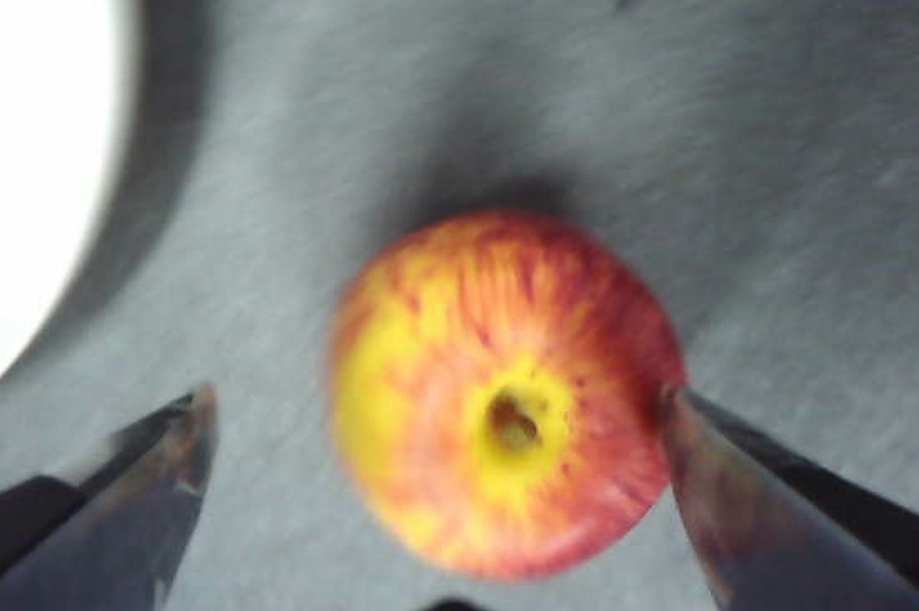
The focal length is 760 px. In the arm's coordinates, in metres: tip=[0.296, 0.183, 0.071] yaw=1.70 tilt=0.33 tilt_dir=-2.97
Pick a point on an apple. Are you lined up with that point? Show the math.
Apple: pixel (504, 360)
Where the gripper would land: (441, 407)
Offset right in the image: about 0.010 m
Offset up in the image: about 0.009 m
Image right, in the arm's axes = (cos(yaw), sin(yaw)) = (cos(1.70), sin(1.70)) = (-0.129, 0.992)
Image up, in the arm's axes = (-sin(yaw), cos(yaw)) = (-0.992, -0.129)
Move = offset right * image right + offset up * image up = 0.010 * (-0.129, 0.992) + 0.009 * (-0.992, -0.129) = (-0.010, 0.009) m
New position = tip + move = (0.296, 0.183) + (-0.010, 0.009) = (0.286, 0.192) m
Distance to move = sqrt((-0.010)^2 + 0.009^2) = 0.013 m
Lined up (within 0.02 m)? 0.013 < 0.02, so yes
